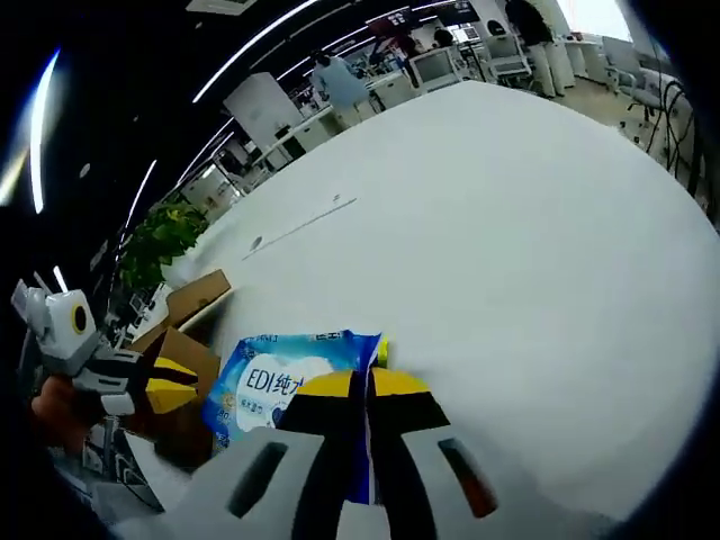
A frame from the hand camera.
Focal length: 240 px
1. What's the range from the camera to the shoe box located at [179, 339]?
229 mm.
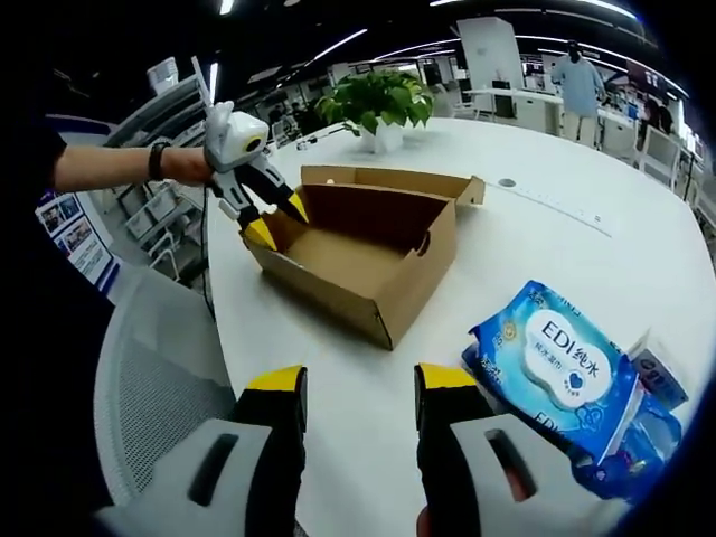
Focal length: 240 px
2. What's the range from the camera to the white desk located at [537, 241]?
272 mm.
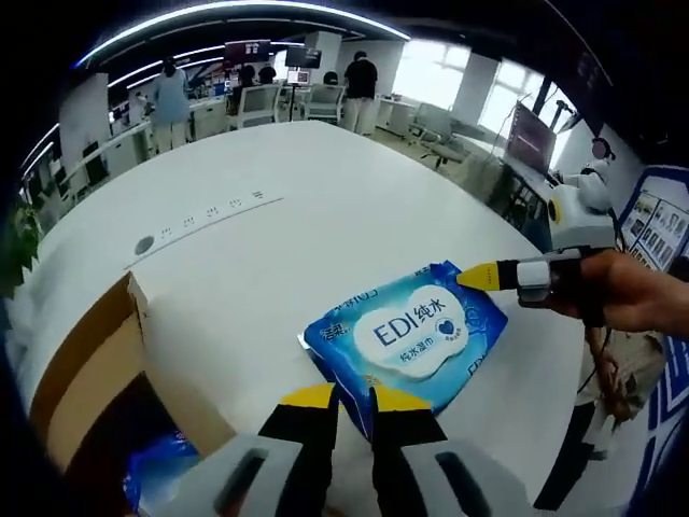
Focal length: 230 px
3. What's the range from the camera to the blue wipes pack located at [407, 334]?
176 mm.
